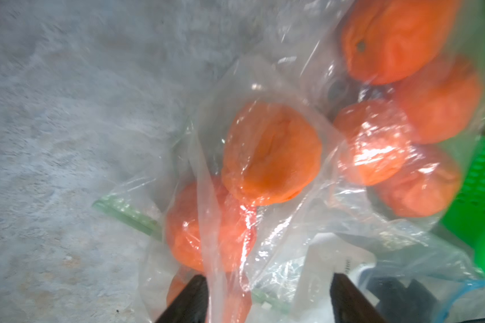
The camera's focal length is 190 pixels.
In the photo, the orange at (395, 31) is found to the right of the gripper.
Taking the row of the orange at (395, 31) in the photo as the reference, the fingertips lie below it.
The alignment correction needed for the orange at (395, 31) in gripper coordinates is 84 millimeters to the right and 109 millimeters up.
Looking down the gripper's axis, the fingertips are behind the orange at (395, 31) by 91 millimeters.
